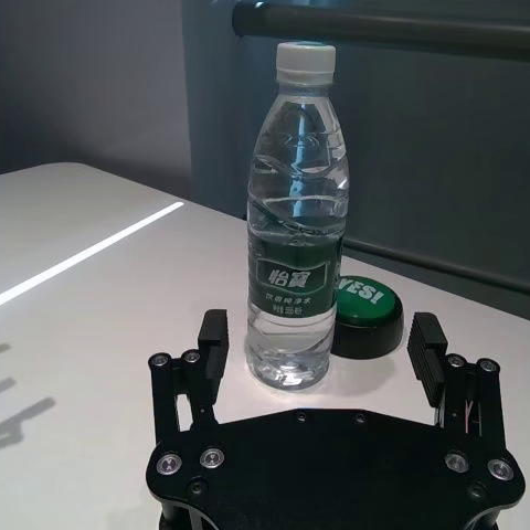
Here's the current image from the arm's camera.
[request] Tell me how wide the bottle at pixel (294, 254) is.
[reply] ~61 millimeters
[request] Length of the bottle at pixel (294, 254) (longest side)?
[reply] ~227 millimeters
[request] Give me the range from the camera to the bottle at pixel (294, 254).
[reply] ~264 millimeters
